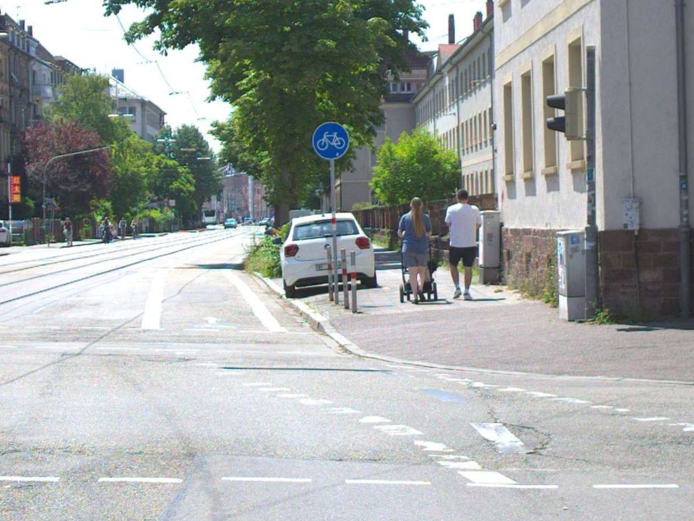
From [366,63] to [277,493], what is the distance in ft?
136

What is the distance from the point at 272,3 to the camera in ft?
172

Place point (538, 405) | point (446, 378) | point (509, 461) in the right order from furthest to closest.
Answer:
point (446, 378) → point (538, 405) → point (509, 461)

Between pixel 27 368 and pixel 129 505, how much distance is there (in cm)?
917

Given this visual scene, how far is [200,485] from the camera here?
11108mm

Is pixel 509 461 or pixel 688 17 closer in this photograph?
pixel 509 461

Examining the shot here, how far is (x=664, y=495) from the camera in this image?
11.0m

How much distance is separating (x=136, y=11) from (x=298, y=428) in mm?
47936

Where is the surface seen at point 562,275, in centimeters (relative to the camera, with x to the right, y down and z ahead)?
(310, 22, 2829)

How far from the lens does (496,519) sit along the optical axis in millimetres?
10078

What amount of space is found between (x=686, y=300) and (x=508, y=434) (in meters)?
9.97

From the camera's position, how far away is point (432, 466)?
39.7ft

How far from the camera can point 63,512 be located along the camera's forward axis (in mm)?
10119

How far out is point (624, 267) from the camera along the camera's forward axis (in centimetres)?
2333

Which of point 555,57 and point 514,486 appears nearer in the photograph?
point 514,486

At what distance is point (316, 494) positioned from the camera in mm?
10667

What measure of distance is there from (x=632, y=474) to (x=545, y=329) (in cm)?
1144

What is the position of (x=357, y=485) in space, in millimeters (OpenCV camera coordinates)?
(60, 1271, 11173)

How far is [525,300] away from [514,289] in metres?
2.84

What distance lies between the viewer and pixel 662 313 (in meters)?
23.1

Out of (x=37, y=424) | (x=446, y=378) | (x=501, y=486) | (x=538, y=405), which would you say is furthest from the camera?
(x=446, y=378)

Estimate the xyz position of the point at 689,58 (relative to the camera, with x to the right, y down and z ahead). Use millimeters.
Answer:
(4020, -2359, 23084)
